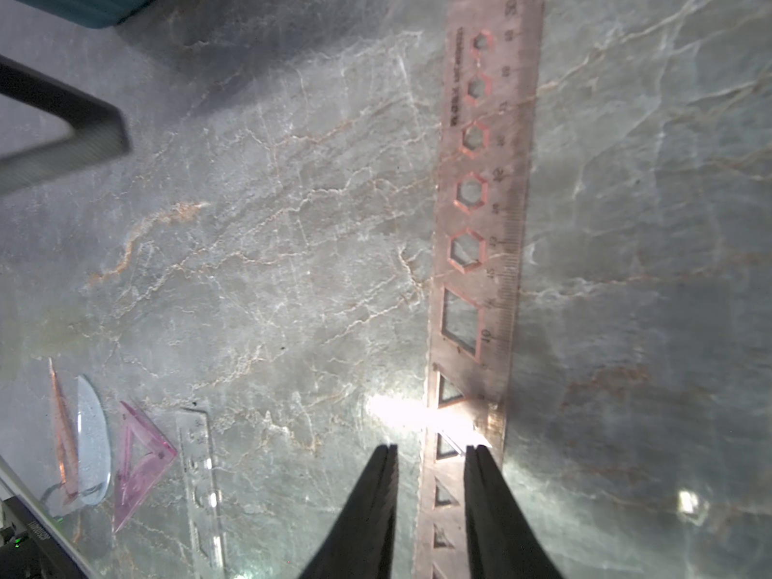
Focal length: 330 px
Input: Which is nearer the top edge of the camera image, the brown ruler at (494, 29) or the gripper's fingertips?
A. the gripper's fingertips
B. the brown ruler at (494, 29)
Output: B
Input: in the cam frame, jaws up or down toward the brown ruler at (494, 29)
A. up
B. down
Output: A
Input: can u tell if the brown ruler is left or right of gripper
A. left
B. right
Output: B
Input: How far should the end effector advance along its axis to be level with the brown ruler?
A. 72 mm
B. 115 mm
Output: A
